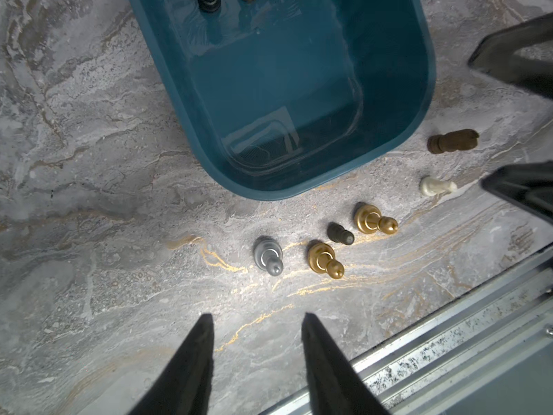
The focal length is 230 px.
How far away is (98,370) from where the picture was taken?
188 millimetres

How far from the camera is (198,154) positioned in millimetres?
126

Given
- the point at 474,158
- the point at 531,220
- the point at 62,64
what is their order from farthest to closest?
the point at 531,220 → the point at 474,158 → the point at 62,64

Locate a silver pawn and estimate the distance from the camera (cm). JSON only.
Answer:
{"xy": [268, 255], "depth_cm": 19.1}

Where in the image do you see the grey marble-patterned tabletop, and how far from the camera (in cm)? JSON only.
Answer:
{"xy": [76, 215], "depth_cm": 17.4}

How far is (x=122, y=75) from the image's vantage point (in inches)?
6.73

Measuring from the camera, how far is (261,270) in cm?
20.8

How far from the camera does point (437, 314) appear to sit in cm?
24.9

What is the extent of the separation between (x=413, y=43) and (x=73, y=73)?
24.7 centimetres

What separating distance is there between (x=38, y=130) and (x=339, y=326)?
0.30m

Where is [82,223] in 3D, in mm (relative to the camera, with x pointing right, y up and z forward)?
(-156, -12, 175)

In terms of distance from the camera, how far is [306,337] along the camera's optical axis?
0.307 ft

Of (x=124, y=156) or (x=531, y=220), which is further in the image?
(x=531, y=220)

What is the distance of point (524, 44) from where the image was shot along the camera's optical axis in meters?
0.13

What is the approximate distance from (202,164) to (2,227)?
17.6cm

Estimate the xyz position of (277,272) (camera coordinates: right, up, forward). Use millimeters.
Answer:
(0, -43, 170)

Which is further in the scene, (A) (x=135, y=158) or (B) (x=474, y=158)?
(B) (x=474, y=158)

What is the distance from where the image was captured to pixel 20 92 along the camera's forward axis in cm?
15.8

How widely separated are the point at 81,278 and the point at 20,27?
184 millimetres
